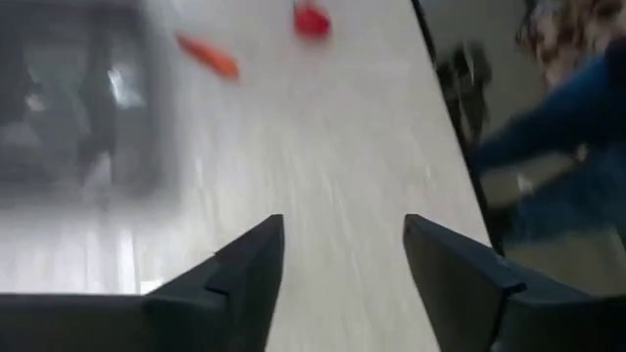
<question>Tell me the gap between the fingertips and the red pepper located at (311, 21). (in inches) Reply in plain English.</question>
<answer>The straight-line distance between the gripper tips and the red pepper located at (311, 21) is 9.8in.</answer>
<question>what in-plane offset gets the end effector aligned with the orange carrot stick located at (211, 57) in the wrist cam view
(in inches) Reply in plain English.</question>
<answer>In the wrist camera view, aligning the jaws with the orange carrot stick located at (211, 57) takes a move of 3.9in left and 2.4in up.</answer>
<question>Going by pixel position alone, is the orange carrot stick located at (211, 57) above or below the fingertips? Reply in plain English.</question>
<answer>The orange carrot stick located at (211, 57) appears above the fingertips in the image.</answer>
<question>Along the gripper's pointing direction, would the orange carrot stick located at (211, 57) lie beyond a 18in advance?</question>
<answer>no</answer>
